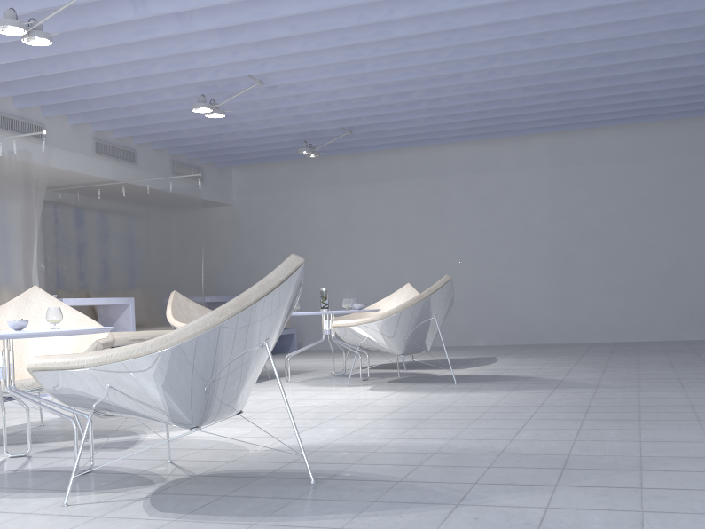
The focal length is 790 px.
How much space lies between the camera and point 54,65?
20.3ft

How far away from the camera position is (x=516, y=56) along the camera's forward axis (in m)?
6.36

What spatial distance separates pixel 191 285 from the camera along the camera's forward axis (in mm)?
8092

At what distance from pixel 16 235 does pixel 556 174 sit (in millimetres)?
6049

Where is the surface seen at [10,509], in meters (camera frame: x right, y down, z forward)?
(-1.05, 0.75, 2.44)

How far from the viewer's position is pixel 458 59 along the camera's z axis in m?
6.17

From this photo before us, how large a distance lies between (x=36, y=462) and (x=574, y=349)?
619 cm

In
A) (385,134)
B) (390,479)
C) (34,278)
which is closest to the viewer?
(390,479)

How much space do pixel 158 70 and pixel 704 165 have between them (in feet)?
20.0

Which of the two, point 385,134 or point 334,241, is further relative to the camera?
point 334,241

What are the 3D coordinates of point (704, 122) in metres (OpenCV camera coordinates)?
(4.00, -1.61, 8.83)

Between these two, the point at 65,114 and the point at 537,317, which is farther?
the point at 537,317

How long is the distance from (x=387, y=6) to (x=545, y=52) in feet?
5.43

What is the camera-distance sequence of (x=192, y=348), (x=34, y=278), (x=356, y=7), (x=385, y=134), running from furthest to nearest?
(x=385, y=134) → (x=34, y=278) → (x=356, y=7) → (x=192, y=348)

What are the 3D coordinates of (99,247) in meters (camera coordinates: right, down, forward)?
(-2.68, -0.18, 8.50)

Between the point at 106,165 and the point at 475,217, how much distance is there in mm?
4322

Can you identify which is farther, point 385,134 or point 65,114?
point 385,134

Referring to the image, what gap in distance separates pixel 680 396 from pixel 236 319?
9.37 feet

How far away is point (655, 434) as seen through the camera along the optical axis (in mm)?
3120

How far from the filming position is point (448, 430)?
346 cm

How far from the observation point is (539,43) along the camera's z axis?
19.5 feet

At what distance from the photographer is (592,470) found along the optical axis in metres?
2.53

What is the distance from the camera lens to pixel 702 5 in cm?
524
